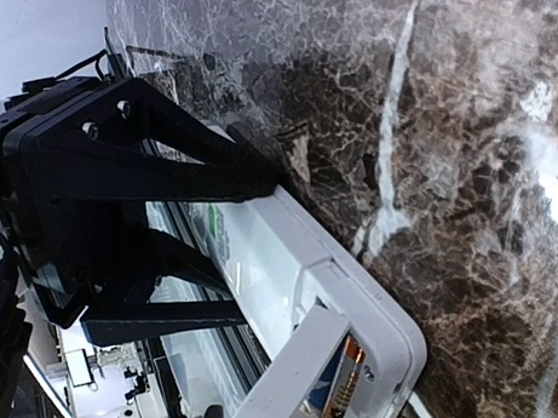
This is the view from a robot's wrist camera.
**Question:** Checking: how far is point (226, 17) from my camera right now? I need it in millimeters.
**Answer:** 150

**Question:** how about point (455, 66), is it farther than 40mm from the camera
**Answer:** Yes.

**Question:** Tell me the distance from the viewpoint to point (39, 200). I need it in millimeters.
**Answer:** 124

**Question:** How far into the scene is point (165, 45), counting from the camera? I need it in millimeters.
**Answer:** 250

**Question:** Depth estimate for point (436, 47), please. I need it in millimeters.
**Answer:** 69

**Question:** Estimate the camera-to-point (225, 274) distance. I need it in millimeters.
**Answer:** 163

